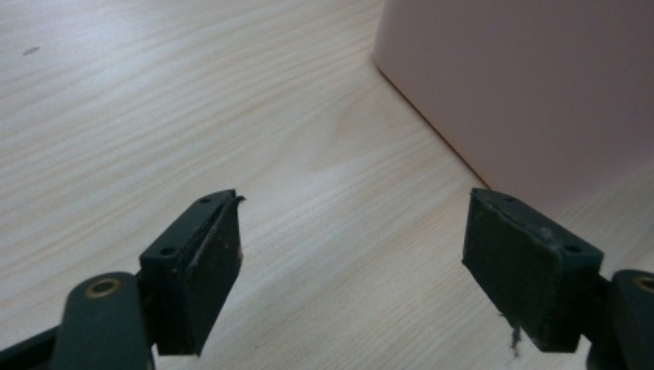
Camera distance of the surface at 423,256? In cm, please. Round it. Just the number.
17
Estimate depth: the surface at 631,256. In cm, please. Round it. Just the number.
18
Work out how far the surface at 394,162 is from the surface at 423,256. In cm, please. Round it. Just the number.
5
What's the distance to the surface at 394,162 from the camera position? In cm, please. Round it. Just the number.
19
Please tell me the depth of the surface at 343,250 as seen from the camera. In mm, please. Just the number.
162
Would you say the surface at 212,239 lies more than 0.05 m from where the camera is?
Yes
